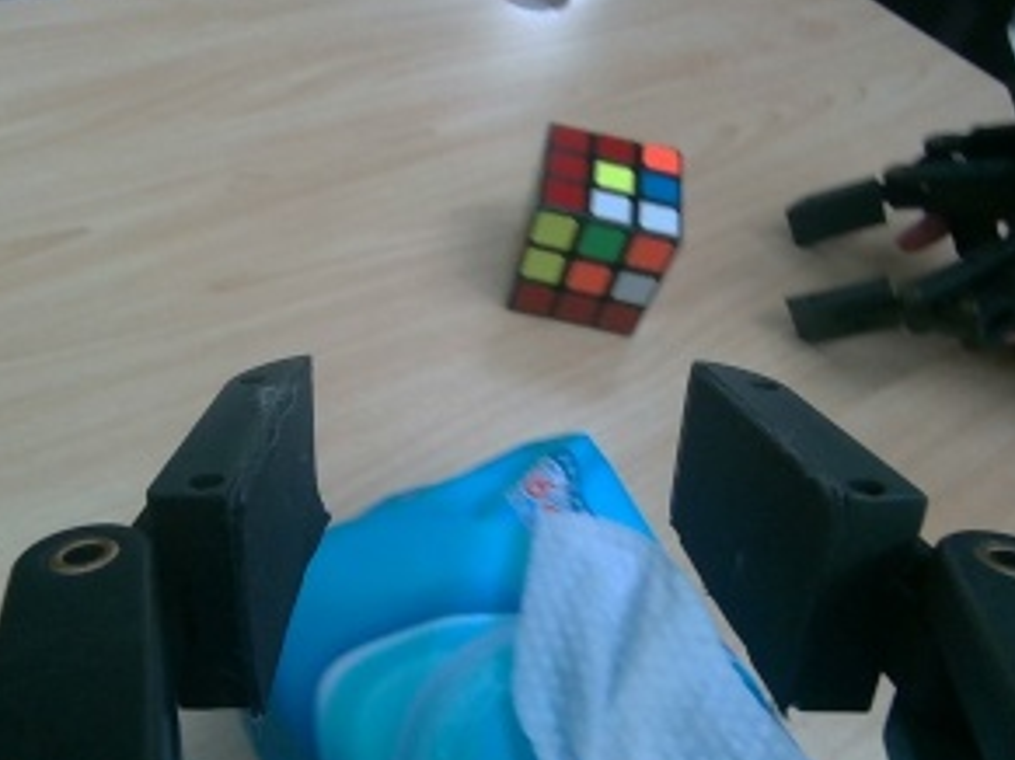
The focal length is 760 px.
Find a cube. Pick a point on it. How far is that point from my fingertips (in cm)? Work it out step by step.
Where the fingertips would meet: at (493, 444), depth ~ 11.4 cm
Cube: at (594, 252), depth ~ 28.9 cm
Ahead = object depth - fingertip depth = 28.9 - 11.4 = 17.5 cm
Right of the fingertips ~ 5.4 cm
Down from the fingertips ~ -6.2 cm
Total distance = sqrt(ahead**2 + right**2 + down**2) = sqrt(17.5**2 + 5.4**2 + (-6.2)**2) = 19.3 cm
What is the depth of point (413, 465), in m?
0.274
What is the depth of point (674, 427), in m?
0.298
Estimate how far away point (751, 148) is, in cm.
41.7
